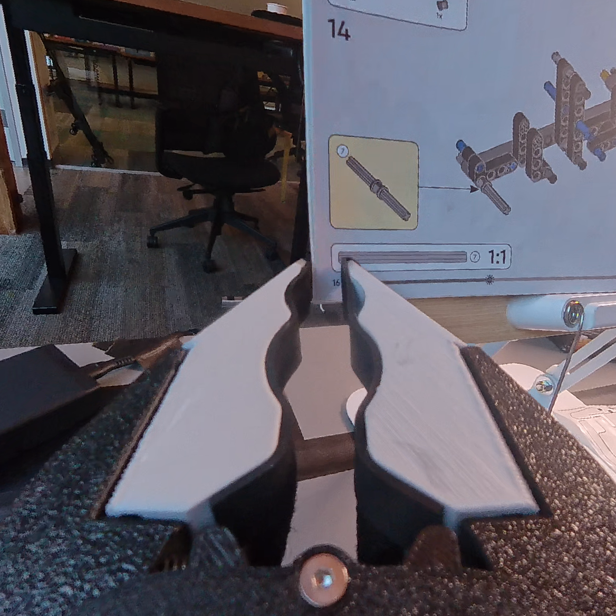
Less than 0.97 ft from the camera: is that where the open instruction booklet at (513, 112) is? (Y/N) Y
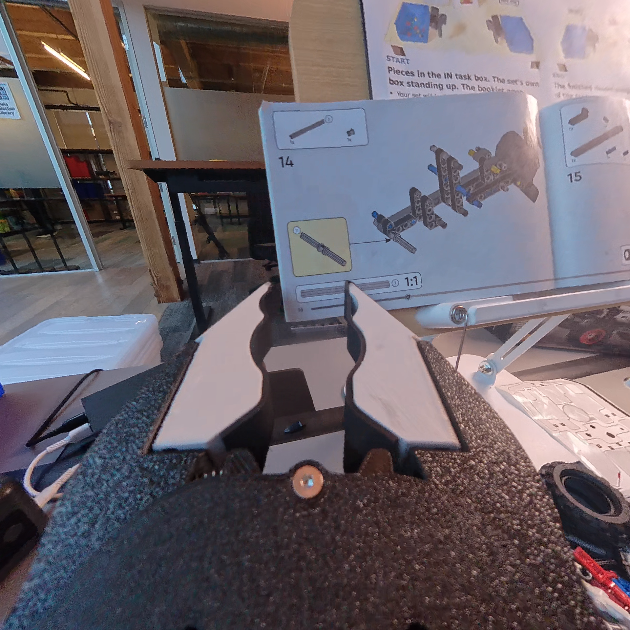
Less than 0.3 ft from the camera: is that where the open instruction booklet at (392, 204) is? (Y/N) N
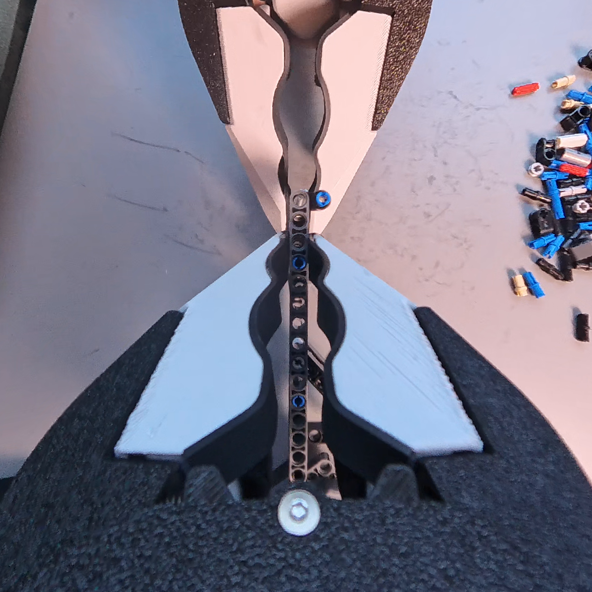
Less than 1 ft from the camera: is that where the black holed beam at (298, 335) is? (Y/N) Y
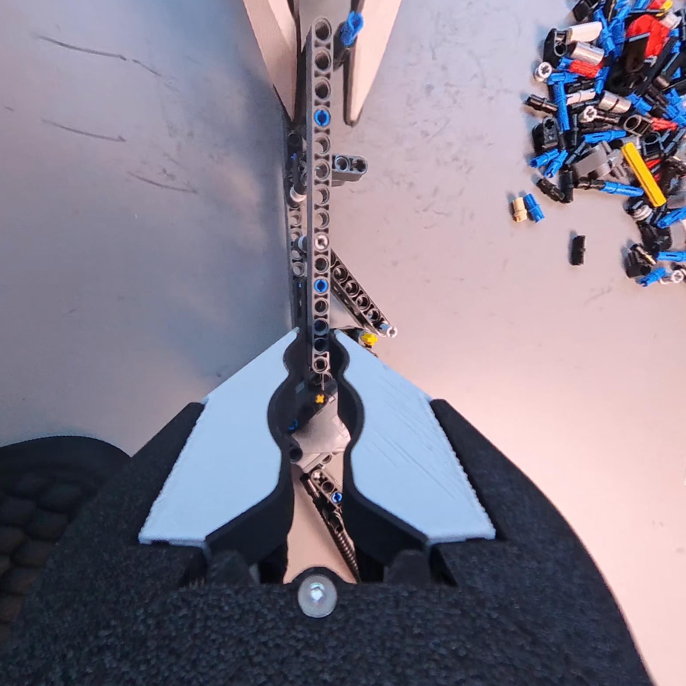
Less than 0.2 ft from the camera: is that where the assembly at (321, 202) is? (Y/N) N
